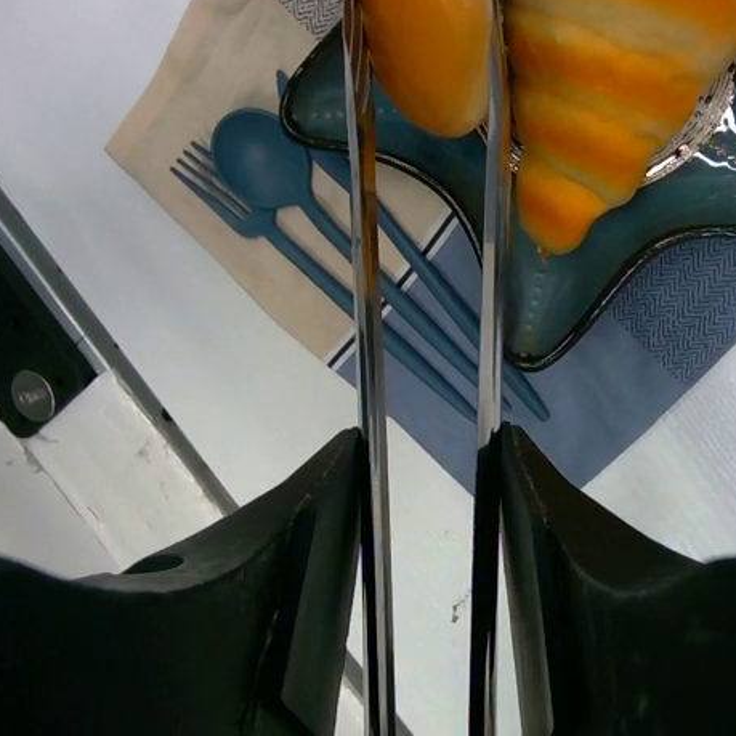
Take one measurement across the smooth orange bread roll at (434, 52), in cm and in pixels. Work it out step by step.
Actual size ≈ 3.1 cm
Opposite edges: (369, 52), (488, 52)
Size in the image = 488 - 369 = 119 px
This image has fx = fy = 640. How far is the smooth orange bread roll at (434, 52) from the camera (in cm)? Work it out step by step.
Distance from the camera = focal length * actual size / size in the image = 640 * 3.1 / 119 = 16.7 cm
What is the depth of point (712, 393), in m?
0.26
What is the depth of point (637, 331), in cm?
25.4
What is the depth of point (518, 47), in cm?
18.9
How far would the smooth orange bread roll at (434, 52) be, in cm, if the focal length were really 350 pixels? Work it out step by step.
Distance from the camera = focal length * actual size / size in the image = 350 * 3.1 / 119 = 9.1 cm
